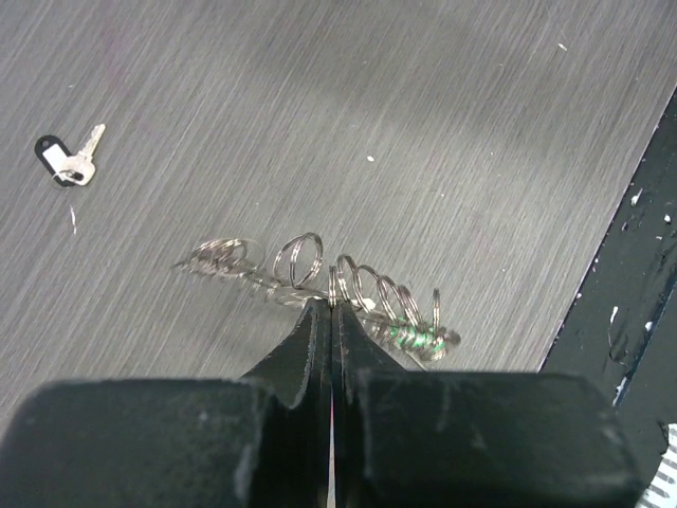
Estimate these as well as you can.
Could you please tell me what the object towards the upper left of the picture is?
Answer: It is a silver-coloured key with a black and white tag.
i need the depth for the spot at pixel (490, 195)
Roughly is fine.
Answer: Around 33 cm.
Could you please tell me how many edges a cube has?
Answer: Twelve edges.
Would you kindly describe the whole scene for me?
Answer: A black gripper reaches in from the bottom edge towards a loose, coiled piece of metal wire with a bit of green on it. The wire lies on a grey surface with fine streaks and scattered white specks, and a key with a tag rests to the left. Along the right side, the surface ends and a darker area with pale flecks can be seen.
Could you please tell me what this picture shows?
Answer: A dark gripper is positioned over a tangle of coiled metal wire on a grey, streaked surface, with a tagged key lying nearby.
Please report the distance between the lens and the spot at pixel (322, 363). Roughly is fine.
Answer: 9 cm, roughly.
